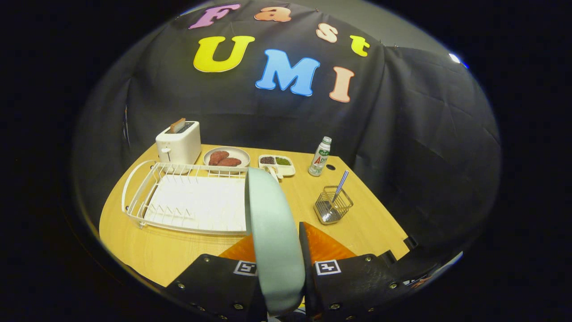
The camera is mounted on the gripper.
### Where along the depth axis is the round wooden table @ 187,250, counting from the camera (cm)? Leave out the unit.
22.2

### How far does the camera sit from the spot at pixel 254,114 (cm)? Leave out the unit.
75.2

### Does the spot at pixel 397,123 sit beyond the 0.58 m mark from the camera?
yes

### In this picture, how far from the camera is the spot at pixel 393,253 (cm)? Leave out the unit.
28.3

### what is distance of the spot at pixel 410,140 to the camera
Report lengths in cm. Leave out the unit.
69.3

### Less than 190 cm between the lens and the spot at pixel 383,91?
yes

